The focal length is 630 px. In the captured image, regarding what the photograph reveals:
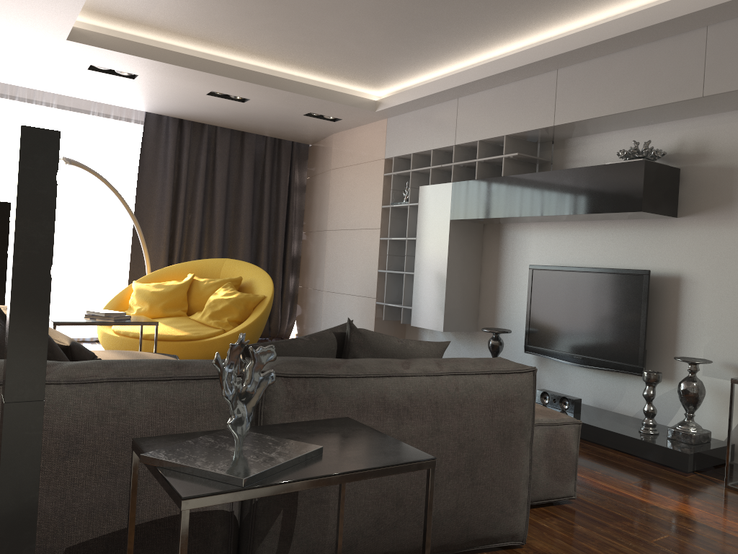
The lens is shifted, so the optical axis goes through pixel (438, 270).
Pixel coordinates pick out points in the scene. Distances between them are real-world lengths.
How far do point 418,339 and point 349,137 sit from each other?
2.35m

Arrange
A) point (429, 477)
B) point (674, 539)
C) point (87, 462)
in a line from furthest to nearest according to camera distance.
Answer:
point (674, 539)
point (87, 462)
point (429, 477)

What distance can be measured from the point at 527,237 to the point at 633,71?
164cm

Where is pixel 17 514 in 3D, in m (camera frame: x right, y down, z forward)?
(-0.89, 0.52, 1.34)

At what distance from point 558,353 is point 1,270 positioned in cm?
368

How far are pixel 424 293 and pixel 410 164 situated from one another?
143 centimetres

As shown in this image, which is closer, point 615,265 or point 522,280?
point 615,265

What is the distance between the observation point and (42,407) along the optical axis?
136 centimetres

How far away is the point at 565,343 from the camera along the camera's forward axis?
4645 mm

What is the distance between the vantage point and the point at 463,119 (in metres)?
5.34

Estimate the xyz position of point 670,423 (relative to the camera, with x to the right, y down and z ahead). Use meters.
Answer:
(1.49, 0.98, 4.08)

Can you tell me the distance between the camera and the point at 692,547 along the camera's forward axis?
2.48 m

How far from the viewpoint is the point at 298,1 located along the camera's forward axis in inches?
161

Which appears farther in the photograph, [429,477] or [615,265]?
[615,265]

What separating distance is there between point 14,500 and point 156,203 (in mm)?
6190

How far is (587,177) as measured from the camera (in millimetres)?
4236

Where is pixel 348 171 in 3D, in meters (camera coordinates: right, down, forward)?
(-0.98, -1.08, 6.92)

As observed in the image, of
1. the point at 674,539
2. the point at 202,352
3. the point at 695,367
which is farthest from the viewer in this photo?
the point at 202,352

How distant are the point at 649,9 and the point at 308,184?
5.28m

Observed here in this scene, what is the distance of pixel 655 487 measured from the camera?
10.5 feet

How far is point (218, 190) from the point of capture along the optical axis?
7.38 meters

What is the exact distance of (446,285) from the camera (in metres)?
5.43

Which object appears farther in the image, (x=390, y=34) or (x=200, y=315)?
(x=200, y=315)
